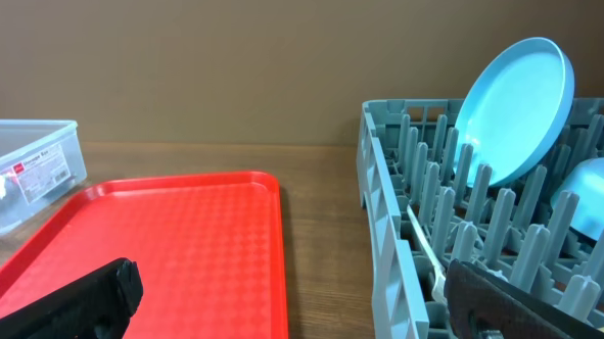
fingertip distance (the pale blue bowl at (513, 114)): 0.416 meters
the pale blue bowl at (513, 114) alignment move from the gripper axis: right 0.267 meters, then down 0.051 meters
